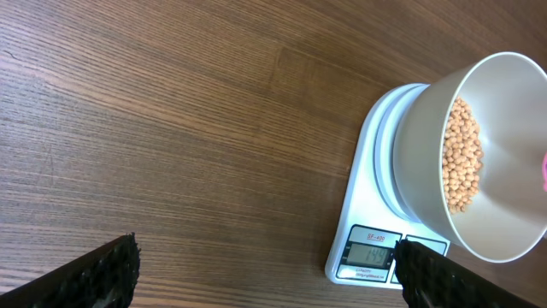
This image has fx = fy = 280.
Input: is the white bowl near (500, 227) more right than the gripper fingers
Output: yes
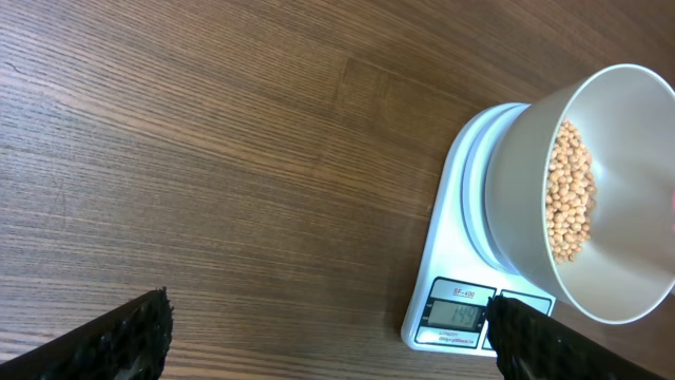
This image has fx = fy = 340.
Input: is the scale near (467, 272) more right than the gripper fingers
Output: yes
